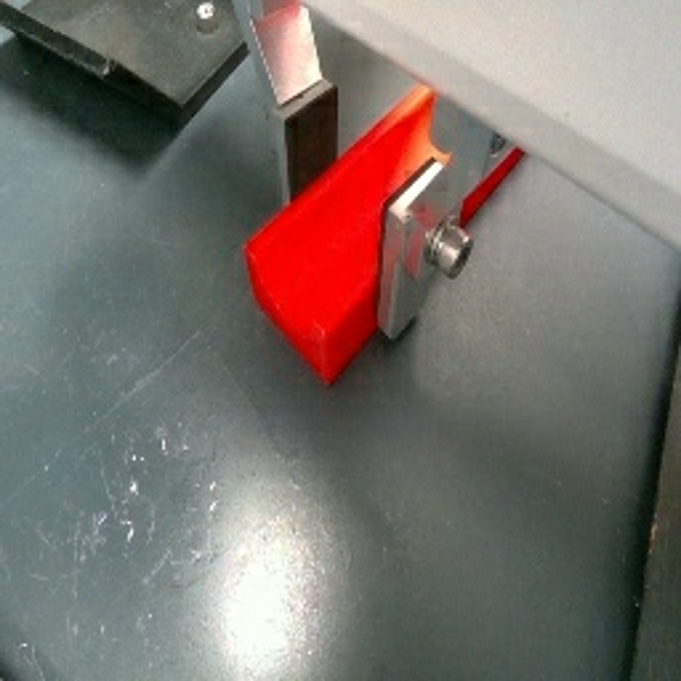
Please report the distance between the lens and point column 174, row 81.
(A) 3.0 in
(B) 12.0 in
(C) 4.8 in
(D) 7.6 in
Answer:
(D)
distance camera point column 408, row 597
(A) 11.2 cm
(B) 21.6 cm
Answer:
(A)
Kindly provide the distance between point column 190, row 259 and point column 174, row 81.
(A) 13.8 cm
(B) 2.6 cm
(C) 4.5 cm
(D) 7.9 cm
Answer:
(D)
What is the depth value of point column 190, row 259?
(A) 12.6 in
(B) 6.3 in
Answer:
(B)
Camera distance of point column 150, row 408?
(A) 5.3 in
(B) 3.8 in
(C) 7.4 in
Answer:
(A)
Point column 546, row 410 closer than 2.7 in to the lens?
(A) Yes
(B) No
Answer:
(B)
